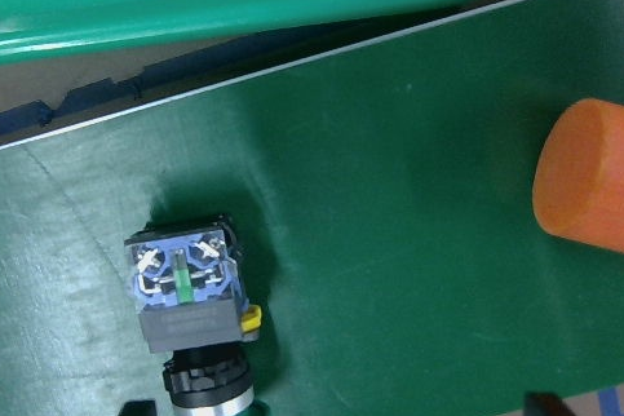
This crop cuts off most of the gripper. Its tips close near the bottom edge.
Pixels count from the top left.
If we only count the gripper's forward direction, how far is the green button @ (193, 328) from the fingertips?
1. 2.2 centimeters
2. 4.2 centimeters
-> 2
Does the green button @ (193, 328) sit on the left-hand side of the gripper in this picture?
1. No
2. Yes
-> 2
